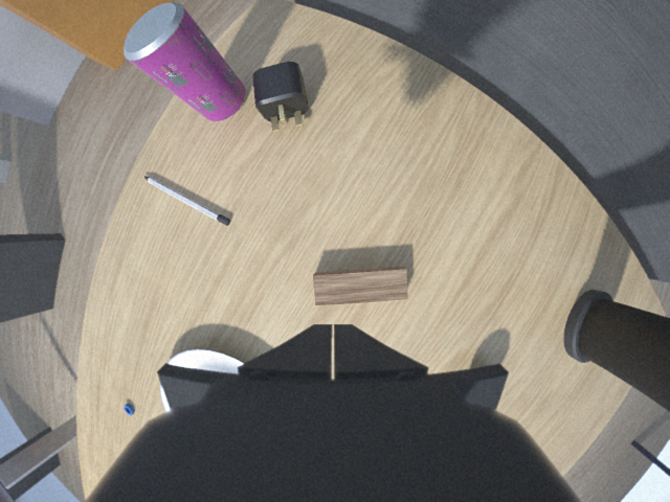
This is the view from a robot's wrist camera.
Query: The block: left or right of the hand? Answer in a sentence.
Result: Compared with the jaws, the block is off to the right.
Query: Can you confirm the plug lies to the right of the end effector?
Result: No
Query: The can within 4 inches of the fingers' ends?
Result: No
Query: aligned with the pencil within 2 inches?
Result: No
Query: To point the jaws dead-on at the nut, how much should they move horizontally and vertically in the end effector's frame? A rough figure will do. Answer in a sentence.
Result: To face the nut head-on, the hand should translate 12 inches to the left and 9 inches down.
